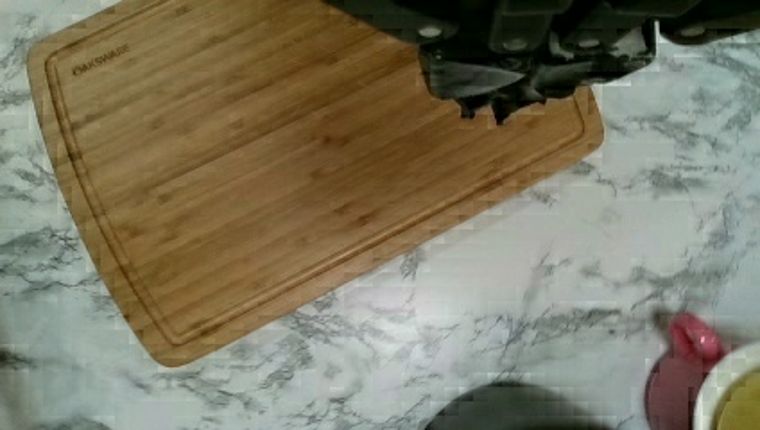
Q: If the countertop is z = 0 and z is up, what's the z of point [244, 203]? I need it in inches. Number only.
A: 0.6
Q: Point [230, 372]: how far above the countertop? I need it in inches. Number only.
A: 0.0
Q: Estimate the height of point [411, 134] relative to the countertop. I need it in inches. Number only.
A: 0.6
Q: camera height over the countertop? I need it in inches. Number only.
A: 17.8
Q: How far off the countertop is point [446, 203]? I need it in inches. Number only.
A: 0.6
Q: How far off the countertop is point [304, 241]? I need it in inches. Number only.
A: 0.6
